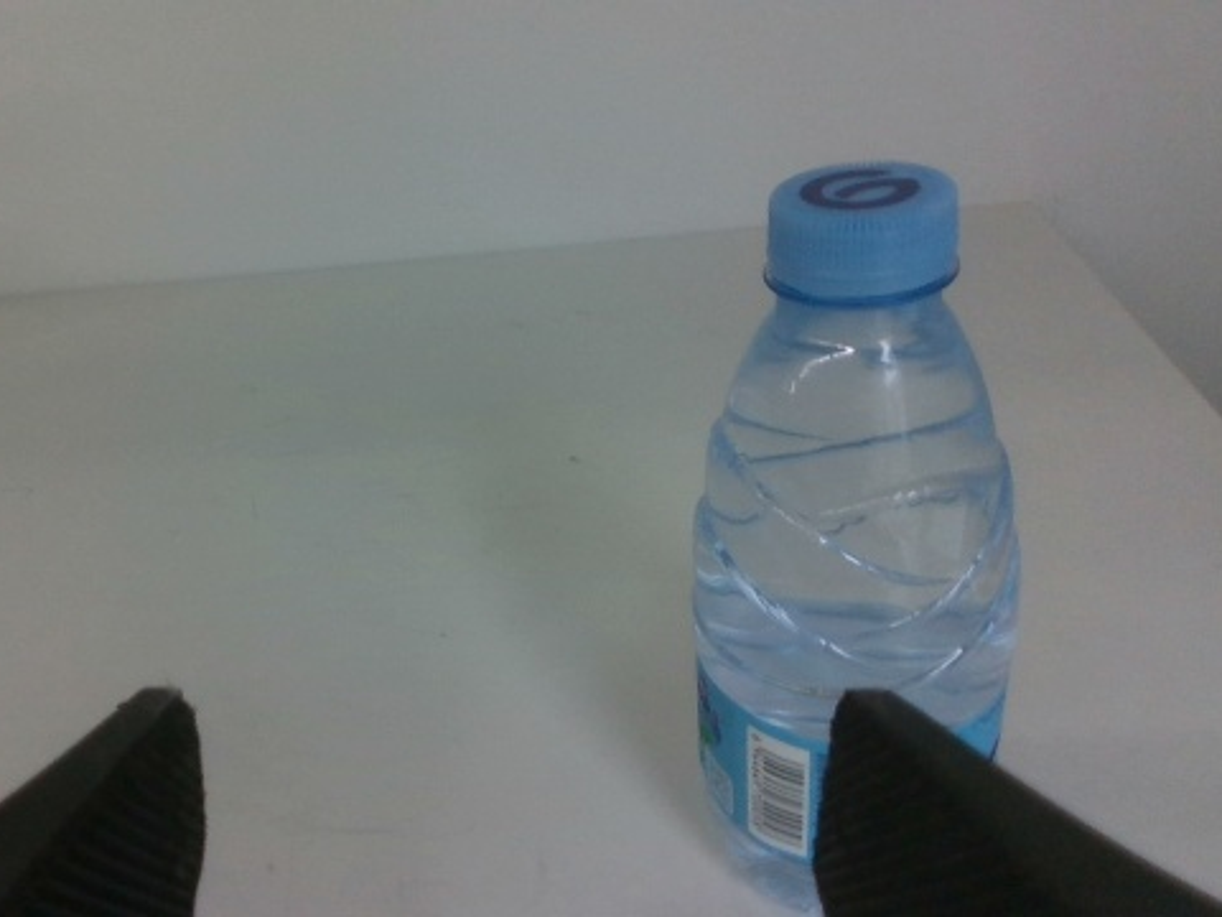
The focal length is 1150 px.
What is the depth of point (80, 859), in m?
0.084
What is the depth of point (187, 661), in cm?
37.1
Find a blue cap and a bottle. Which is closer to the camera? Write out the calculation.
Blue cap: at (864, 215), depth ≈ 18.5 cm
Bottle: at (856, 543), depth ≈ 20.5 cm
Compare the depths: 18.5 < 20.5
Answer: blue cap
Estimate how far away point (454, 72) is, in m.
0.581
